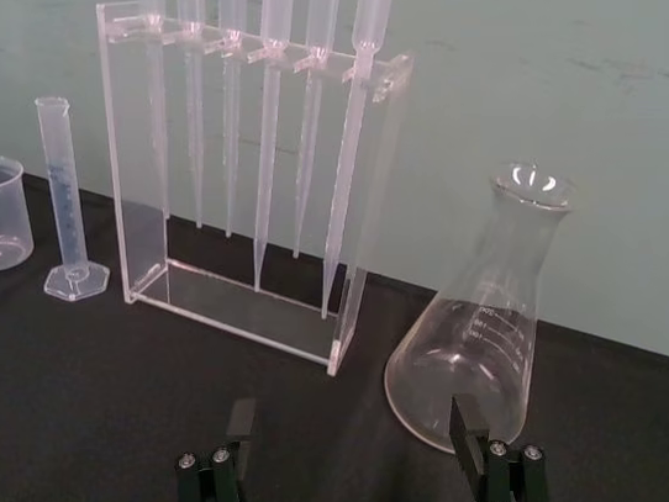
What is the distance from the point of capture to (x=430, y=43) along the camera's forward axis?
54.3 centimetres

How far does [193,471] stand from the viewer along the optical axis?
0.14 m

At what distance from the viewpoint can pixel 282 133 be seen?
0.65 m

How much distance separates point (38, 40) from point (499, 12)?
2.103 ft

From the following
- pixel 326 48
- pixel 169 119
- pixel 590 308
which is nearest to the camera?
pixel 326 48

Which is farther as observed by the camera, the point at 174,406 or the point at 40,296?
the point at 40,296

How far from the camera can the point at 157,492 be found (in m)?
0.23

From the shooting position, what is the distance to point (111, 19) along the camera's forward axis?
241 mm

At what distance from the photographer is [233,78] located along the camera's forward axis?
25.0 cm

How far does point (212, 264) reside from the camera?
38.3cm

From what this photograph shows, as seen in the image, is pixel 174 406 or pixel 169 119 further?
pixel 169 119

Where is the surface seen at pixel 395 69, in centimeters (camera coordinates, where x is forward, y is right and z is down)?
(22.4, 2.8, -8.4)

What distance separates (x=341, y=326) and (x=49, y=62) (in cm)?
68.3

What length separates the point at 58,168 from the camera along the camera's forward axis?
29.2 cm

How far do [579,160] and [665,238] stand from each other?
14.1cm

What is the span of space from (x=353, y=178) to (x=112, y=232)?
0.792ft

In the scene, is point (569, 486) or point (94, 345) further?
point (94, 345)

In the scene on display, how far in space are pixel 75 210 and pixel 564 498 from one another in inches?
13.26

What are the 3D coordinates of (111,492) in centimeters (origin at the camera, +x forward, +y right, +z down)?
(22.9, -10.6, 11.5)

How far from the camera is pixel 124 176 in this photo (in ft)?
0.95

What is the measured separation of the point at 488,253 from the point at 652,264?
1.550 feet

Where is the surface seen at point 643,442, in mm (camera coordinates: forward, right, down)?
(302, 191, 118)

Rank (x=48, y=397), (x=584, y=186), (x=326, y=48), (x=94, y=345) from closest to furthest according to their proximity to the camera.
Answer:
(x=326, y=48)
(x=48, y=397)
(x=94, y=345)
(x=584, y=186)
